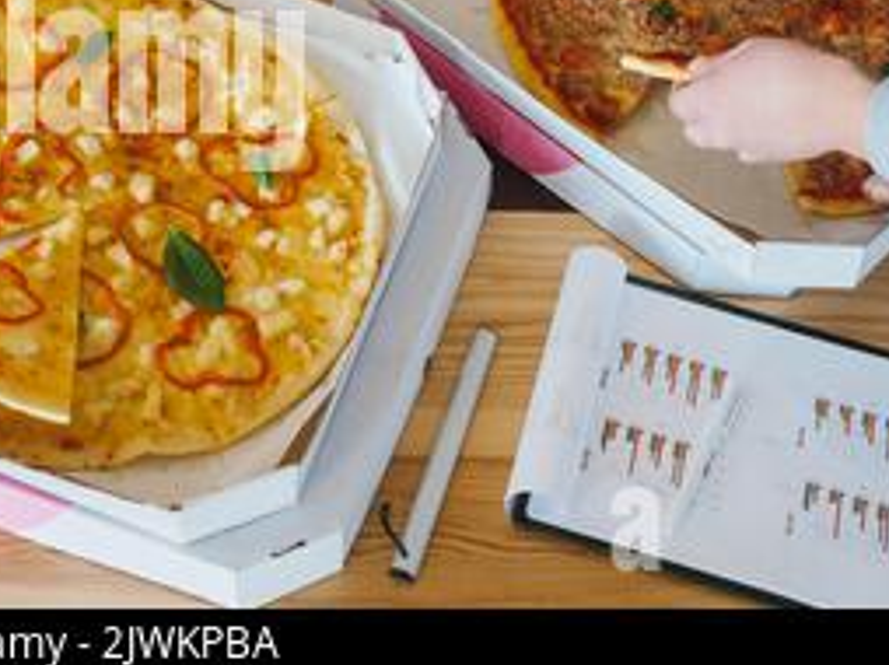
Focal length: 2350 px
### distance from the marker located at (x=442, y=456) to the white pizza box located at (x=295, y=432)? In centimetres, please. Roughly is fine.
8 centimetres

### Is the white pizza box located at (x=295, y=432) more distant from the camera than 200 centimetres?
nope

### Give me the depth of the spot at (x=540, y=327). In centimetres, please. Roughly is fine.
129 centimetres

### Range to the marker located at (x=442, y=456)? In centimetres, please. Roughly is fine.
123 centimetres

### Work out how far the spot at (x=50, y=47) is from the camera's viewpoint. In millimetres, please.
1396 millimetres

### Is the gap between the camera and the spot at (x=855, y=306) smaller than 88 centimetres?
nope

